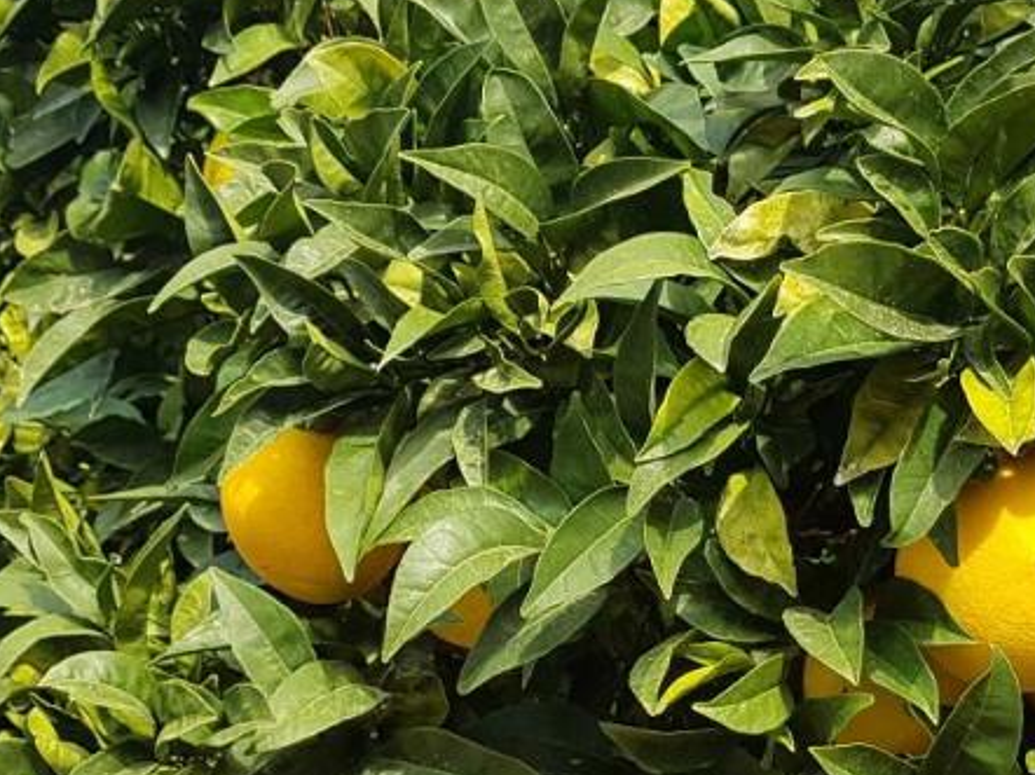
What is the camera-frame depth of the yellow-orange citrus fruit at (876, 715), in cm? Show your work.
Opposite edges: (803, 686), (929, 745)
Real span across the line of sight ~ 7.5 cm
Span in pixels = sqrt((929 - 803)**2 + (745 - 686)**2) = 139 px
Focal length ~ 2010 px
Depth = focal length * real span / span in pixels = 2010 * 7.5 / 139 = 108.5 cm
